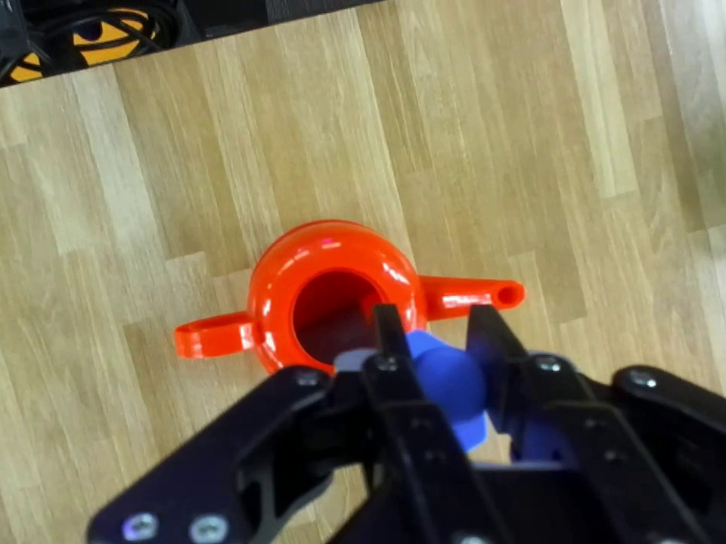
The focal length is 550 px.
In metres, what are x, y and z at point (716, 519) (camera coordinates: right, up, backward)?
(0.069, -0.049, -0.112)

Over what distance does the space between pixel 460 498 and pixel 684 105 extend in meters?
0.411

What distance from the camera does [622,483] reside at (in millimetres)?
83

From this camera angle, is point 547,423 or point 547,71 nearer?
point 547,423

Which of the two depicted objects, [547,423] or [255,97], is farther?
[255,97]

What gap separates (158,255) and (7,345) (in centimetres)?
11.8

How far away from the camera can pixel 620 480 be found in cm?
8.5

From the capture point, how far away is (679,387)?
0.393 ft

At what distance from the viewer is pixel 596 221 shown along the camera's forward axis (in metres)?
0.397

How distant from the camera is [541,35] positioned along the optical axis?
0.386 m

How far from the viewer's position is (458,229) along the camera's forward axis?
38.8cm

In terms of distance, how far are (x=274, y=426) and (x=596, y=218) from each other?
35.1 cm

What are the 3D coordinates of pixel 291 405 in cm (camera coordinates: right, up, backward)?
(-1.4, -2.7, -10.9)

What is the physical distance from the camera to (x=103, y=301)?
0.366 m

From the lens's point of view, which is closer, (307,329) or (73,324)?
(307,329)

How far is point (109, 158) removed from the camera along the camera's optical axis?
0.361 m
